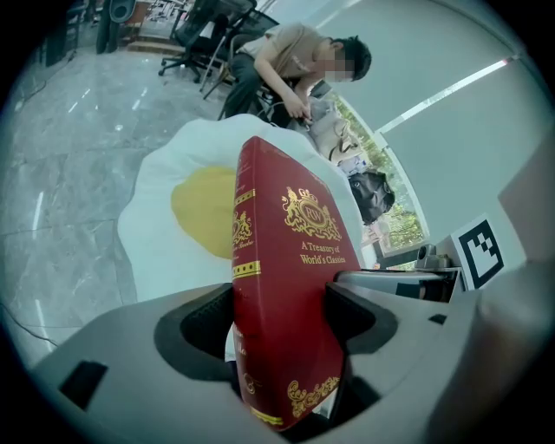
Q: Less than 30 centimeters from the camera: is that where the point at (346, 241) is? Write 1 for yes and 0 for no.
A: 1
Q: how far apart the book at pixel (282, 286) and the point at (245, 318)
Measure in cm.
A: approximately 2.7 centimeters
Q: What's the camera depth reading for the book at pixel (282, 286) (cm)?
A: approximately 7.0 centimeters
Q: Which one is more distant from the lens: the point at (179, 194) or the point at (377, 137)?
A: the point at (377, 137)
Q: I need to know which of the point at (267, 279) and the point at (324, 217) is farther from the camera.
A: the point at (324, 217)
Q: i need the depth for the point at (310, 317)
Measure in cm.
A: approximately 7.2 centimeters
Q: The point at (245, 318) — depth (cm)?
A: approximately 6.0 centimeters
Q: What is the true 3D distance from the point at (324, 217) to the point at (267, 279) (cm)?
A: approximately 8.4 centimeters
